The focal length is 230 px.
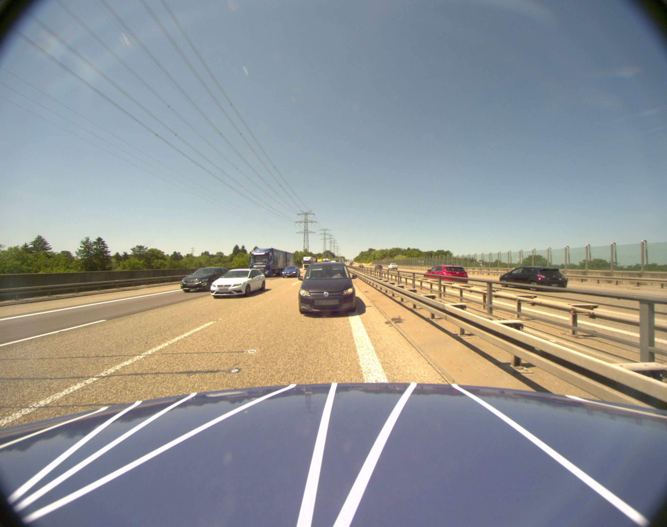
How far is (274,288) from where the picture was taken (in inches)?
660

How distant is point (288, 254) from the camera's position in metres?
41.7

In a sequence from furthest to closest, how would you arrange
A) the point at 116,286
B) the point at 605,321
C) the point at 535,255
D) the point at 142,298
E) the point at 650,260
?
the point at 535,255 > the point at 650,260 > the point at 116,286 > the point at 142,298 > the point at 605,321

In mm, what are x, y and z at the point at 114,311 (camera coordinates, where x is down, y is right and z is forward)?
(1815, -8801, 9346)

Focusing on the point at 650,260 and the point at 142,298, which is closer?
the point at 142,298

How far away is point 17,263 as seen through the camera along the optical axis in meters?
72.3

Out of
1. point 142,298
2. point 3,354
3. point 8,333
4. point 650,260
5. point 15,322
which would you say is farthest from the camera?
point 650,260

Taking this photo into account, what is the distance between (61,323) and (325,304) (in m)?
8.67

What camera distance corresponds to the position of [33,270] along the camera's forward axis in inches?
3042

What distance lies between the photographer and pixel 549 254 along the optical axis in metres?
26.5

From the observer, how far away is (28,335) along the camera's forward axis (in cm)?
621

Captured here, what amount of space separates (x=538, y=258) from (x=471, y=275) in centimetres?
2293

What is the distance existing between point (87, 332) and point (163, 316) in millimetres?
1970

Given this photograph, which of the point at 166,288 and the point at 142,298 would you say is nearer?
the point at 142,298

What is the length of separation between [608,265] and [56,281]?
135 ft

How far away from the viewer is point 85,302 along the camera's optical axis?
1217 cm

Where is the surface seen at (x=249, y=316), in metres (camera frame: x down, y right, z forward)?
(1.66, -2.79, 7.70)

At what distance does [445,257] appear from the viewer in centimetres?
5200

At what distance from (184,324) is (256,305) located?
3.24 metres

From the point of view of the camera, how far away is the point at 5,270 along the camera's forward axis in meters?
70.8

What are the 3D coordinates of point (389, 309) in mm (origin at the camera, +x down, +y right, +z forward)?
(1470, 1853, 7984)

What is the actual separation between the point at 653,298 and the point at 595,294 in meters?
5.72

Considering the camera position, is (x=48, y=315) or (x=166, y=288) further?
(x=166, y=288)
